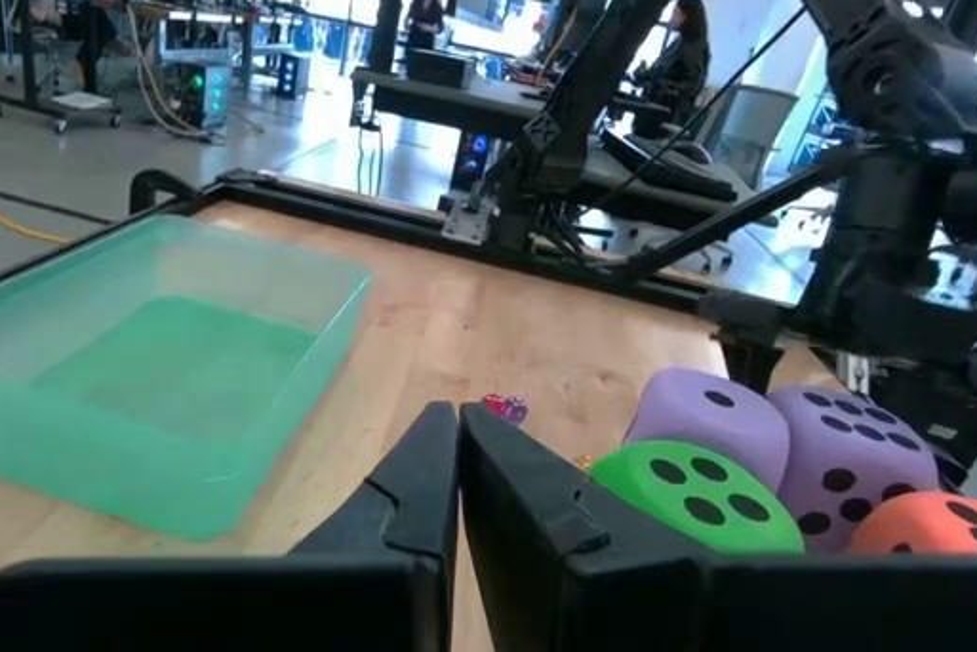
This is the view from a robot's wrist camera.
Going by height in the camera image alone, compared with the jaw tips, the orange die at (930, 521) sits lower.
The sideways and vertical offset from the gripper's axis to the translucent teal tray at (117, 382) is 19 cm to the left and 12 cm down.
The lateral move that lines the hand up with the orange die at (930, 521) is 25 cm to the right.
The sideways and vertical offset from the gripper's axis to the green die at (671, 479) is 11 cm to the right and 11 cm down.
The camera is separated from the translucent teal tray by 40 cm.
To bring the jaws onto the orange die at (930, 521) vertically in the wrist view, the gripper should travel 14 cm down.
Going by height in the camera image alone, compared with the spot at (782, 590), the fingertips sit higher.
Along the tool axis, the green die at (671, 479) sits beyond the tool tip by 14 cm.
